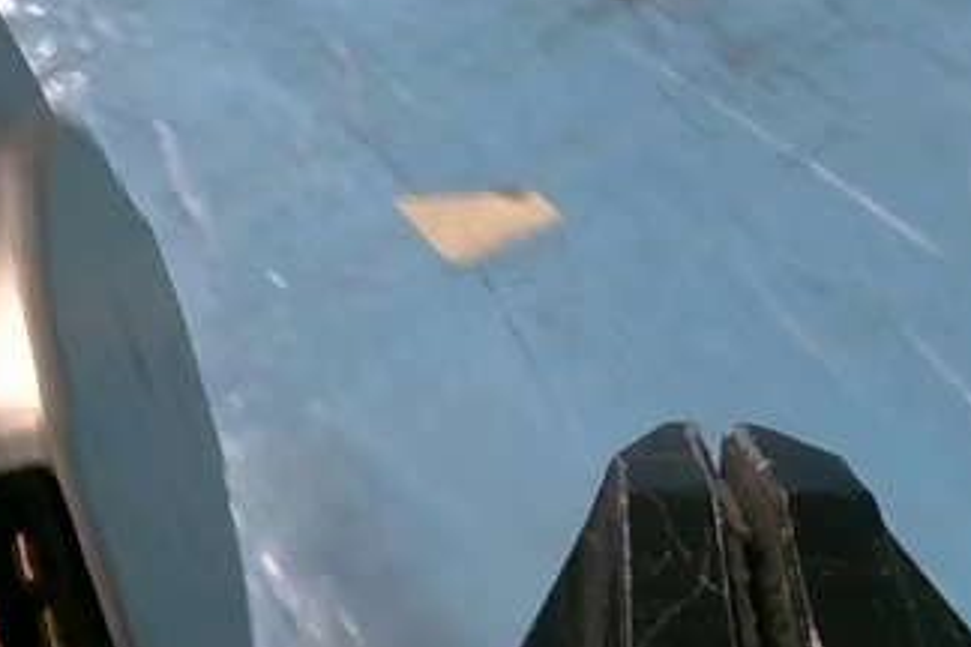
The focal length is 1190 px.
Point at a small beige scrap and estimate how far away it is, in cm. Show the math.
Pixel: (469, 229)
Opposite edges: (418, 229), (546, 229)
Size in pixels = 546 − 418 = 128 px
Real size ≈ 2.7 cm
Depth = focal length × real size ÷ size in pixels = 1190 × 2.7 ÷ 128 = 25.1 cm
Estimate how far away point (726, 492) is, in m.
0.084
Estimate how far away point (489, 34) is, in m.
0.286
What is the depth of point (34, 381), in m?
0.083
